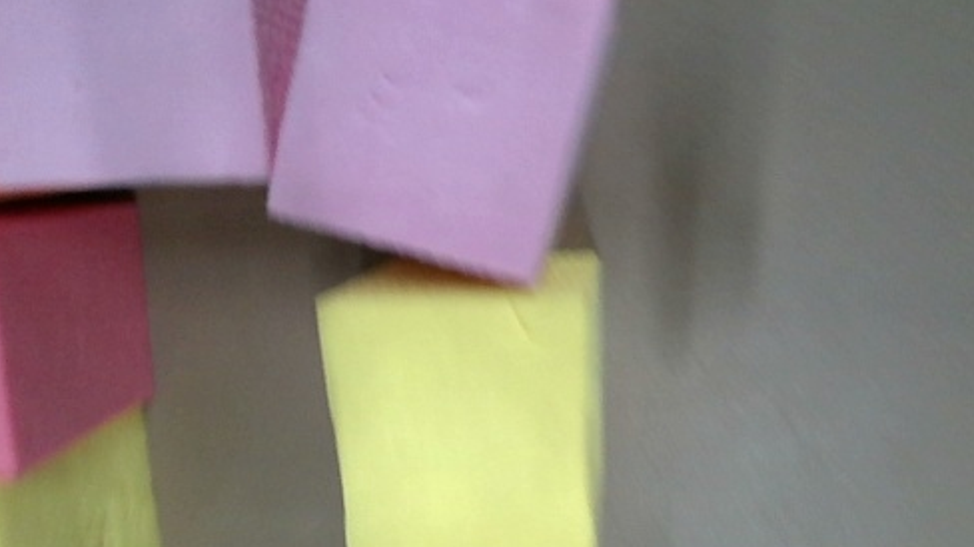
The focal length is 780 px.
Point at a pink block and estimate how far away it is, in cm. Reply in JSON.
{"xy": [450, 60], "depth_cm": 15.8}
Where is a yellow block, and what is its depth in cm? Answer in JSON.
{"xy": [464, 380], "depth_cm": 16.4}
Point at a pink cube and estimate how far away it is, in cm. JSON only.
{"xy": [130, 14], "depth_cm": 15.4}
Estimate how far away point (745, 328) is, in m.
0.23
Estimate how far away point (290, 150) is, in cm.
16.2
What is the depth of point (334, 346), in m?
0.16
